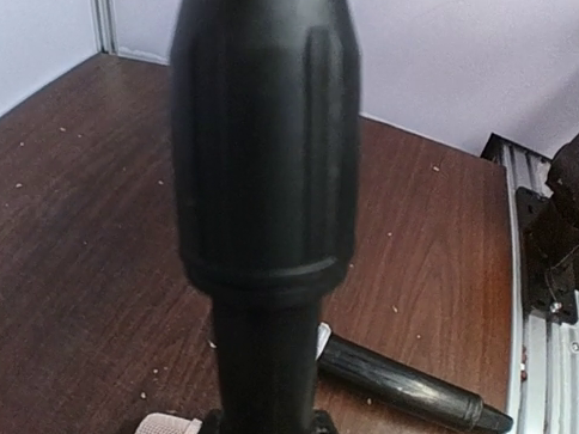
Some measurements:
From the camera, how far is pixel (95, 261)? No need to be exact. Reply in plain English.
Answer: About 0.33m.
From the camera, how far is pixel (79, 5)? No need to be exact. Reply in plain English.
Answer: About 0.58m.
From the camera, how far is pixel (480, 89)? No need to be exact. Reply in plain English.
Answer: About 0.52m.
